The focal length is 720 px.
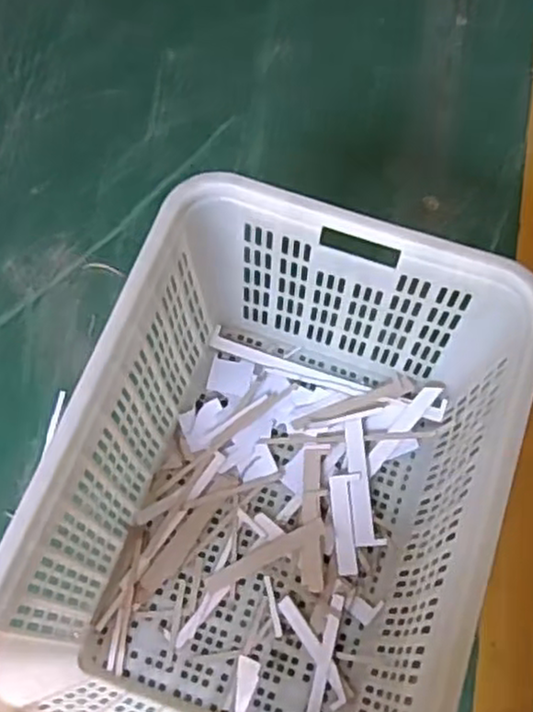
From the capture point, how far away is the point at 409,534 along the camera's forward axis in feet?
4.341

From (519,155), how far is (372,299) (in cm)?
67.4

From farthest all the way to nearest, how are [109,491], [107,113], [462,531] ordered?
1. [107,113]
2. [109,491]
3. [462,531]

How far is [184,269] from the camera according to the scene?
1.201m

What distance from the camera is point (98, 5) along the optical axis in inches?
72.64

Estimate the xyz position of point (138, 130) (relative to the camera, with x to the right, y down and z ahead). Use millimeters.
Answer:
(-303, -528, 1736)

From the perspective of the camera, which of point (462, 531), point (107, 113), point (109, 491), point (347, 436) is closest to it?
point (462, 531)

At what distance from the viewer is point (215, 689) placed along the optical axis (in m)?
1.228

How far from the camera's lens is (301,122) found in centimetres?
175.8

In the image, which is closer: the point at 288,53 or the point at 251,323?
the point at 251,323

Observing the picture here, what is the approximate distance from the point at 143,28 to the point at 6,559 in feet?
4.575

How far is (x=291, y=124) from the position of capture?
175.0 centimetres

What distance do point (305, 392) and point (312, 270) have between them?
28.7cm

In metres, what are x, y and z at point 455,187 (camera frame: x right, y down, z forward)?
(0.424, -0.375, 1.645)

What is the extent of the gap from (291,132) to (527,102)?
556 millimetres

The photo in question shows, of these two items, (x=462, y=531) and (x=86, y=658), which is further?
(x=86, y=658)

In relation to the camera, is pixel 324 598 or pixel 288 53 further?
pixel 288 53

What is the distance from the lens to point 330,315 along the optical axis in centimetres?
137.5

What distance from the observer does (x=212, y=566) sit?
1.309 m

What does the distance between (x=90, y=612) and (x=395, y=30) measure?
1549 mm

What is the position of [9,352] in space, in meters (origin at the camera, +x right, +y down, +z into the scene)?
(-0.536, -0.003, 1.506)

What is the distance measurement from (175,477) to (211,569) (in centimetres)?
18.6

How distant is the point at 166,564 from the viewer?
51.29 inches
